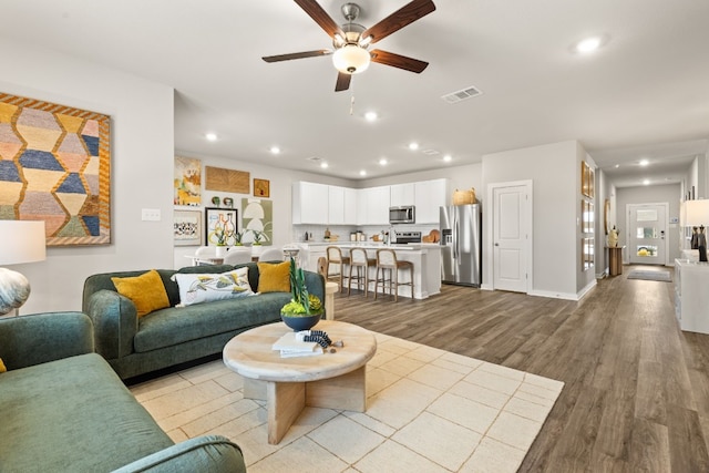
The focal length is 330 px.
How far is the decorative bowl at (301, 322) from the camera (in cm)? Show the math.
Opposite edges: (281, 319), (320, 318)
Physical size: about 24.9 cm
Size in the image = sqrt((320 - 281)^2 + (319 - 318)^2) = 39 px
Distance from the camera = focal length * physical size / size in the image = 330 * 24.9 / 39 = 210.7 cm
